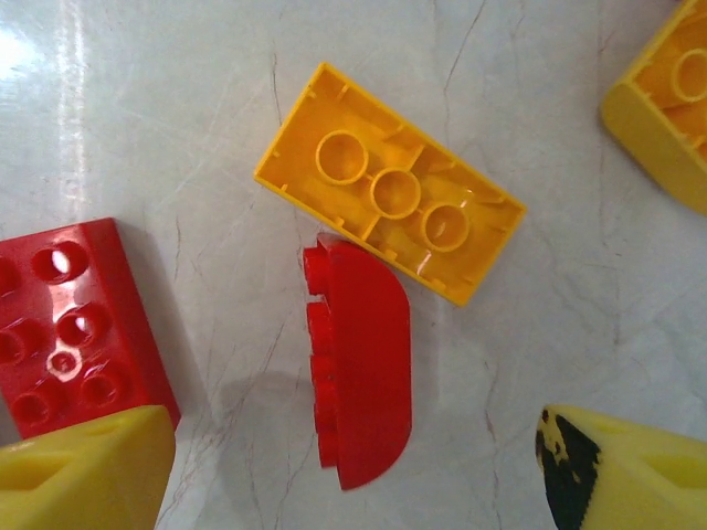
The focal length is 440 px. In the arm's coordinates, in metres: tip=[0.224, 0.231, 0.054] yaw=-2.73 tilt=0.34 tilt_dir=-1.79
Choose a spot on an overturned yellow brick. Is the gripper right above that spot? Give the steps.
Overturned yellow brick: pixel (389, 198)
Spot straight below the gripper: (342, 398)
Error right in the picture ~ 0.015 m
Error up in the picture ~ 0.048 m
Picture right, in the arm's axes = (cos(yaw), sin(yaw)) = (cos(-2.73), sin(-2.73)) = (-0.916, -0.400)
Picture up, in the arm's axes = (-sin(yaw), cos(yaw)) = (0.400, -0.916)
Move = error right * picture right + error up * picture up = 0.015 * (-0.916, -0.400) + 0.048 * (0.400, -0.916) = (0.005, -0.050) m
Target = tip + move = (0.224, 0.231) + (0.005, -0.050) = (0.229, 0.181) m
Length of the move = sqrt(0.005**2 + (-0.050)**2) = 0.050 m
Lined up (within 0.02 m)? 0.050 >= 0.02, so no
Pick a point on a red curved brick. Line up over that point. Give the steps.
Red curved brick: pixel (359, 366)
Spot straight below the gripper: (342, 398)
Error right in the picture ~ 0.005 m
Error up in the picture ~ 0.008 m
Picture right, in the arm's axes = (cos(yaw), sin(yaw)) = (cos(-2.73), sin(-2.73)) = (-0.916, -0.400)
Picture up, in the arm's axes = (-sin(yaw), cos(yaw)) = (0.400, -0.916)
Move = error right * picture right + error up * picture up = 0.005 * (-0.916, -0.400) + 0.008 * (0.400, -0.916) = (-0.001, -0.009) m
Target = tip + move = (0.224, 0.231) + (-0.001, -0.009) = (0.223, 0.222) m
Length of the move = sqrt((-0.001)**2 + (-0.009)**2) = 0.009 m
Lined up to begin with (within 0.02 m)? 0.009 < 0.02, so yes
